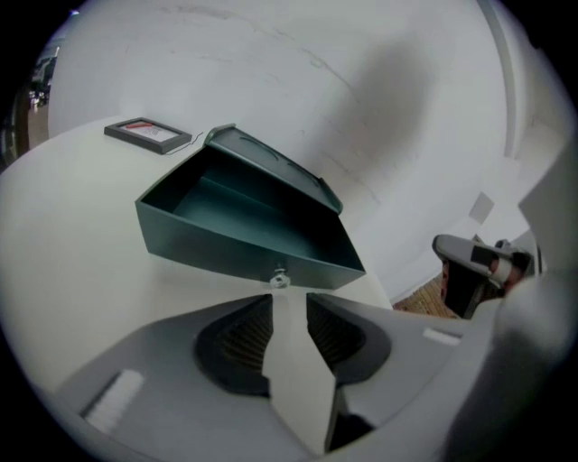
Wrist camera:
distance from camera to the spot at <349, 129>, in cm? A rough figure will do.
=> 26 cm
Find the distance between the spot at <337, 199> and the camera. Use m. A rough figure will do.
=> 0.26 m
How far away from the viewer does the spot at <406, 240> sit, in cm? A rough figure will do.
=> 64 cm
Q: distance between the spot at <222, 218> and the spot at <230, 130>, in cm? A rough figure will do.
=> 17 cm
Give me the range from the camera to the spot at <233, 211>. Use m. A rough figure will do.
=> 0.20 m
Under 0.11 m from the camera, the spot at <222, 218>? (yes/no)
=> no
